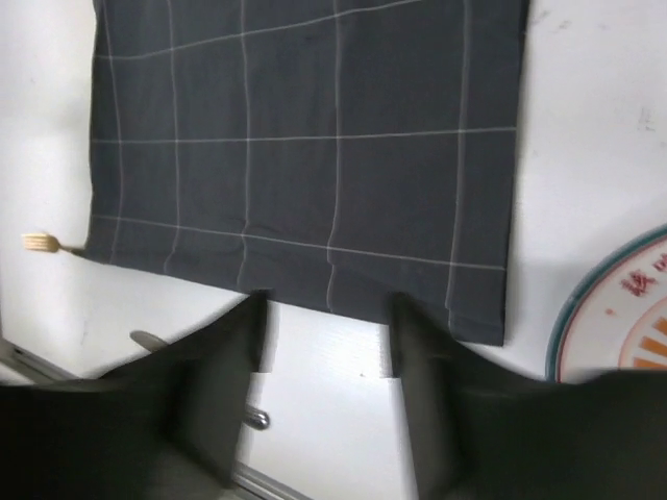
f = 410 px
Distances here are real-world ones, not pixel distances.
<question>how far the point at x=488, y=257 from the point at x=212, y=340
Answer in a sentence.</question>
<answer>The distance separating the point at x=488, y=257 and the point at x=212, y=340 is roughly 8.6 in.</answer>
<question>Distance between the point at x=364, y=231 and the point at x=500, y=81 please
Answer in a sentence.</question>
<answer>distance from the point at x=364, y=231 to the point at x=500, y=81 is roughly 5.5 in</answer>
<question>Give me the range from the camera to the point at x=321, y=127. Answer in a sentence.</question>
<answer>As far as I can tell, the point at x=321, y=127 is 13.0 in from the camera.</answer>
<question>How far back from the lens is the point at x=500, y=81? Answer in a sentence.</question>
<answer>Along the camera's viewing axis, the point at x=500, y=81 is 10.1 in out.</answer>
